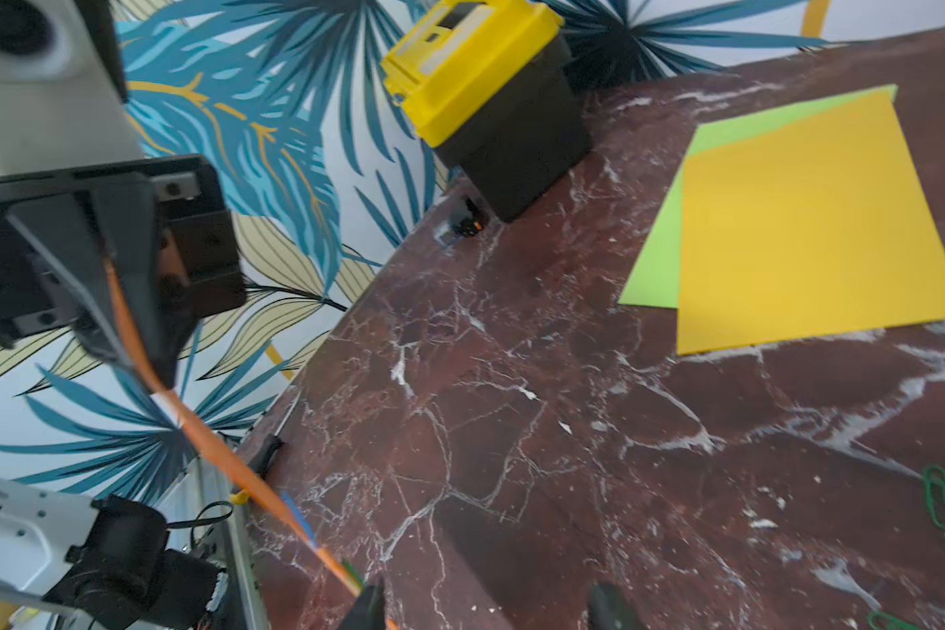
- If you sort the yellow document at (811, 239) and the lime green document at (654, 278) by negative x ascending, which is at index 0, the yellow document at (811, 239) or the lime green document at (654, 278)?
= the yellow document
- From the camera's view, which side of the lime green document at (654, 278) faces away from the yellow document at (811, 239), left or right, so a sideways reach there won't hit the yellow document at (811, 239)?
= left
